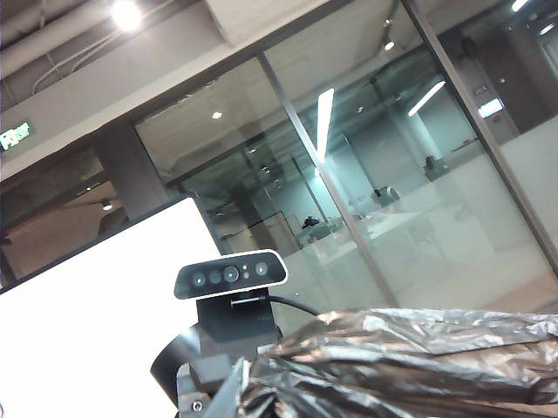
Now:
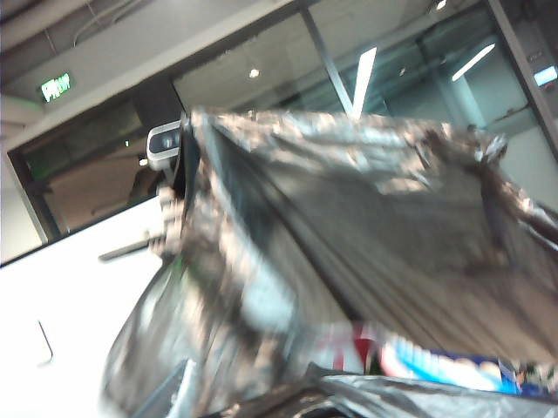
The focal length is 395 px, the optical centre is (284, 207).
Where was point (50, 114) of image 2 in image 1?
[7, 163]
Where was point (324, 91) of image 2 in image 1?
[287, 129]
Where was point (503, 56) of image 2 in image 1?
[450, 92]
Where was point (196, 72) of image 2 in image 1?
[159, 116]
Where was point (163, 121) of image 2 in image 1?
[126, 163]
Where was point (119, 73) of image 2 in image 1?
[80, 119]
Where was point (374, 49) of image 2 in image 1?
[331, 89]
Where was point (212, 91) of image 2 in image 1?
[175, 133]
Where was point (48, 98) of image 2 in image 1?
[6, 147]
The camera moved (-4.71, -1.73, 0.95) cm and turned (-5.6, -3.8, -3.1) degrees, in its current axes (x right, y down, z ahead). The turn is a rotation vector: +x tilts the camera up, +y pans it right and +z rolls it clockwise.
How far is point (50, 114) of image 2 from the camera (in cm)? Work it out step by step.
Match in image 1: (7, 163)
Lens distortion: small
With the camera's turn undone = (7, 163) rotated by (5.6, 3.8, 3.1) degrees = (44, 112)
Parallax in x = 44 - 50 = -6 px, too small to triangulate
Depth ≈ 276.5 cm
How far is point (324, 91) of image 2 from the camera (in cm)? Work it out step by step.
Match in image 1: (287, 129)
Lens distortion: small
With the camera's turn undone = (287, 129) rotated by (5.6, 3.8, 3.1) degrees = (319, 89)
Parallax in x = 319 - 324 = -5 px, too small to triangulate
Depth ≈ 294.8 cm
